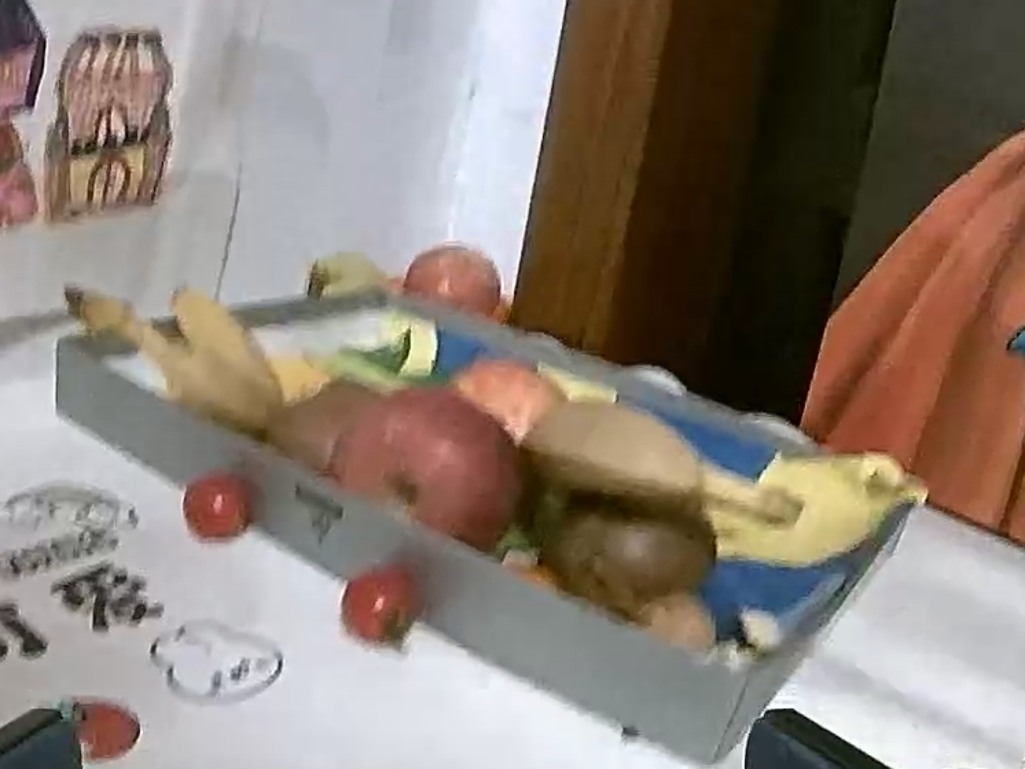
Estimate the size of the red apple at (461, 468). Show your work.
Real size ≈ 6.5 cm
Opposite edges: (355, 419), (521, 496)
Size in the image = √((521 − 355)² + (496 − 419)²) = 183 px
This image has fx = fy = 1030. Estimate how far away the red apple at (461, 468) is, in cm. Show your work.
Distance = focal length × real size / size in the image = 1030 × 6.5 / 183 = 36.6 cm
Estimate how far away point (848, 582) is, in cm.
36.4
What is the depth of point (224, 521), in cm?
38.8
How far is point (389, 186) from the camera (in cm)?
69.5
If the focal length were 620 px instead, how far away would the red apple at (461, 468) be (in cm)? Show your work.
Distance = focal length × real size / size in the image = 620 × 6.5 / 183 = 22.0 cm
